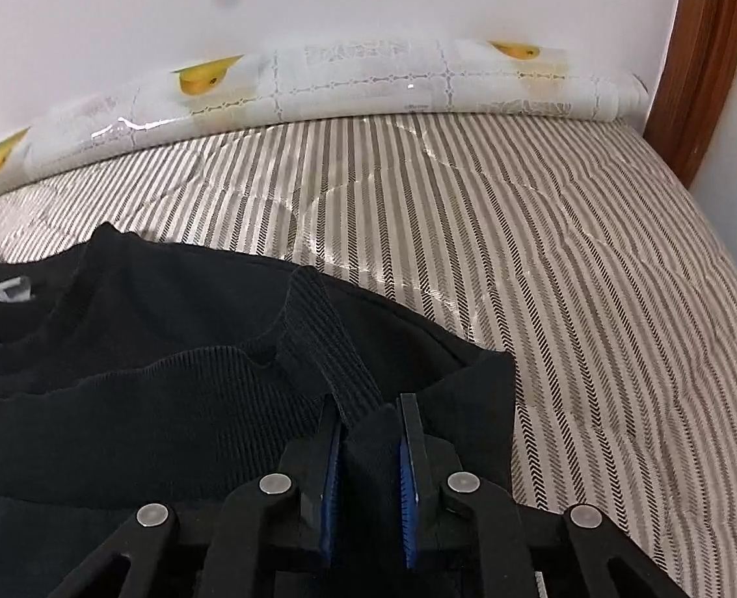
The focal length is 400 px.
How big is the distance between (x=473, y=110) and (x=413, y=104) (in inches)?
1.70

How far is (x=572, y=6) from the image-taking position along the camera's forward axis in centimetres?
22.7

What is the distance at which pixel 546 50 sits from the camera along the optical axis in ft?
0.799

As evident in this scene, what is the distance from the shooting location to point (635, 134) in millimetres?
249

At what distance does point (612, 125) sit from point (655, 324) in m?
0.193

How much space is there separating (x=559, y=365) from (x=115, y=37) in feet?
1.259

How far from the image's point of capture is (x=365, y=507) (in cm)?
10.1

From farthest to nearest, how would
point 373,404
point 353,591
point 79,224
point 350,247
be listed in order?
point 79,224, point 350,247, point 373,404, point 353,591

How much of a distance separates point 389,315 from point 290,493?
81mm

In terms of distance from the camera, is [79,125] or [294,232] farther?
[79,125]

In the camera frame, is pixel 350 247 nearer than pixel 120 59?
Yes

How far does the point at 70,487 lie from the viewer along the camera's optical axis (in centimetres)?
10.8

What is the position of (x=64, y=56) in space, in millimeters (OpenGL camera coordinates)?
(-269, 217, -230)

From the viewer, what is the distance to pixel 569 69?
234mm

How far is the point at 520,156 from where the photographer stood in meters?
0.225

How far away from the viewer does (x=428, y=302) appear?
0.540 feet

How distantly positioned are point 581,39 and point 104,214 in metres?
0.387

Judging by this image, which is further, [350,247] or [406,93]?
[406,93]

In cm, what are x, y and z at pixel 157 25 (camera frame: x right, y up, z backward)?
(-16.7, 21.9, -23.2)

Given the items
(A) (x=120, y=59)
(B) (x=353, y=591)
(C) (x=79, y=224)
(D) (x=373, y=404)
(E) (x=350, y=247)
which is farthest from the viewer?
(A) (x=120, y=59)

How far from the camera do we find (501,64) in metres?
0.235

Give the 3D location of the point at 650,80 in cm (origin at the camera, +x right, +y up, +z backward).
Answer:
(26.4, 20.5, -26.5)

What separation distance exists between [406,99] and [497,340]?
179 millimetres
